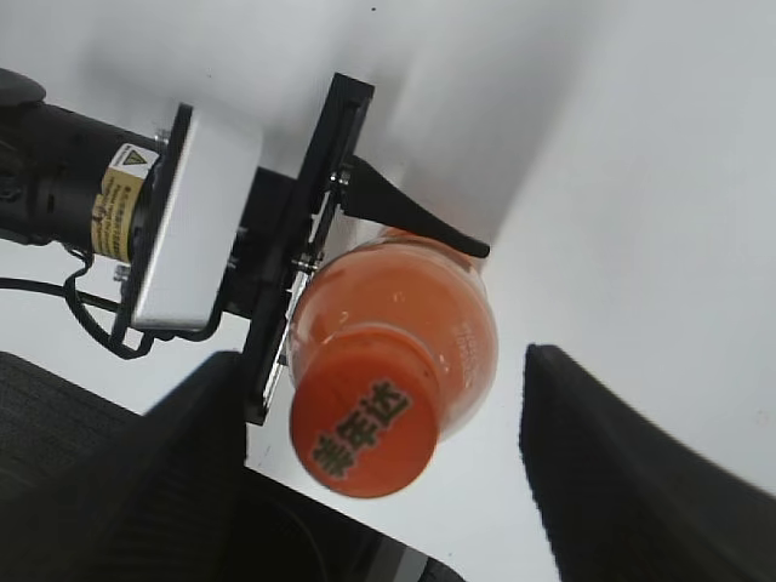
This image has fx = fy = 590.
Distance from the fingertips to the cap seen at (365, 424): 1.0 centimeters.
